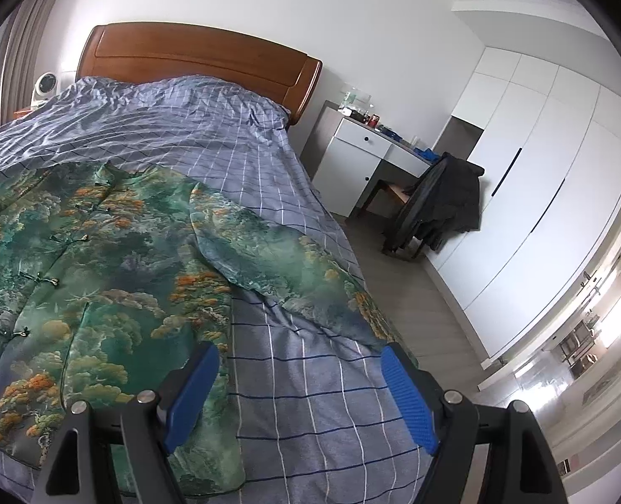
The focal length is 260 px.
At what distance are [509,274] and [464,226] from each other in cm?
51.0

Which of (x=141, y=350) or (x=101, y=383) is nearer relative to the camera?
(x=101, y=383)

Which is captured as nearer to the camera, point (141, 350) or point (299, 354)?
point (141, 350)

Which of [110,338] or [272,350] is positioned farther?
[272,350]

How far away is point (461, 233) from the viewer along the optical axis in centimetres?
187.2

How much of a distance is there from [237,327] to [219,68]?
179.9cm

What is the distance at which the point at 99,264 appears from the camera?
27.1 centimetres

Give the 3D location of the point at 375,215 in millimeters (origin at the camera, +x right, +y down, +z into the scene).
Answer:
(644, -360, 2481)

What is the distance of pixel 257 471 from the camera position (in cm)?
18.6

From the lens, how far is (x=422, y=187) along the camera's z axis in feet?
5.401

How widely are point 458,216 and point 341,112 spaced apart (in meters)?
1.150

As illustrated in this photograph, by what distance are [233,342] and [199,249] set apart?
0.158 m

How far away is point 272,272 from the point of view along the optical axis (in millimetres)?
394

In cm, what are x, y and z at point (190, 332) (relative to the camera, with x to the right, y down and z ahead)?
(-13.5, 8.8, 25.7)

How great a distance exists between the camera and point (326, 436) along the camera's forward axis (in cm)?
24.5

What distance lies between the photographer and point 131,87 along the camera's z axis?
1.117 metres

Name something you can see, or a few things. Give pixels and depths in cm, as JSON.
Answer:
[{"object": "bedcover", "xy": [325, 403], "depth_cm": 28.4}]

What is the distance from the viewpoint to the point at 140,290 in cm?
27.2
